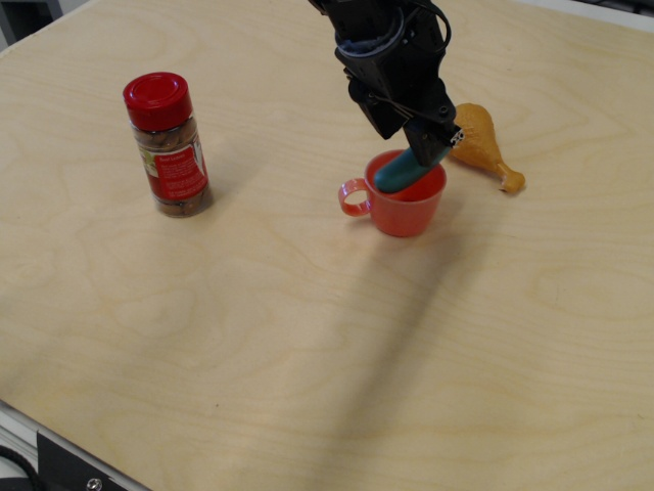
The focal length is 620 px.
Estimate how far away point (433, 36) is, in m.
0.358
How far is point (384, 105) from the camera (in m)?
0.425
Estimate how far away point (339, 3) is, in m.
0.313
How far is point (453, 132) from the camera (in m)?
0.367
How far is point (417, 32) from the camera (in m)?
0.346
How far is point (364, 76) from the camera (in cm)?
37.3
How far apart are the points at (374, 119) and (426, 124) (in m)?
0.062
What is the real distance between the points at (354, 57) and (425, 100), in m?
0.053
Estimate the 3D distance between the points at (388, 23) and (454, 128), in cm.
7.5
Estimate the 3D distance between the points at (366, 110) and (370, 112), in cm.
0.4
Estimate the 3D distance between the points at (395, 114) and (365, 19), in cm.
12.4
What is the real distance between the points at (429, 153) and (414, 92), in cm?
4.2
